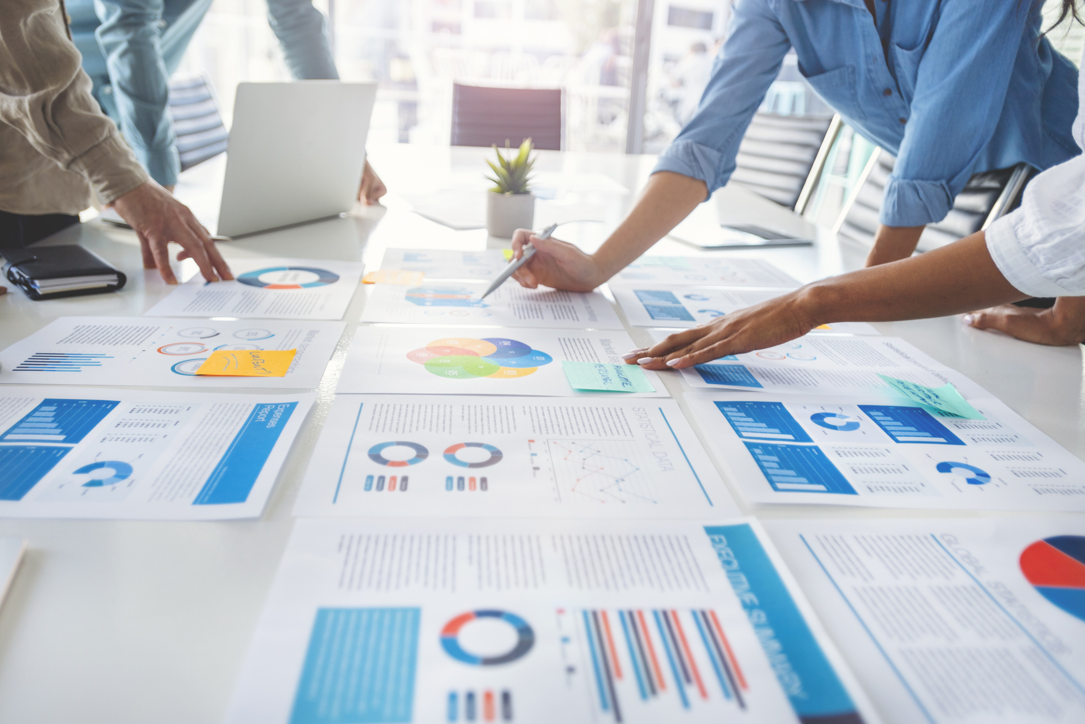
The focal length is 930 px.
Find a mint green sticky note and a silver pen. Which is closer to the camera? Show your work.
Mint green sticky note: pixel (935, 397), depth ~ 75.1 cm
Silver pen: pixel (517, 261), depth ~ 95.9 cm
Compare the depths: 75.1 < 95.9
Closer to the camera: mint green sticky note
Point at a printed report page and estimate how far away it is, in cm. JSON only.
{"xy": [509, 460], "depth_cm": 62.0}
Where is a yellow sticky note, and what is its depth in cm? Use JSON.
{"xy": [247, 363], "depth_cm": 75.1}
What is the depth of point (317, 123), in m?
1.125
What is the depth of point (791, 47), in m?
1.051
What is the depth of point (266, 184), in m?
1.110
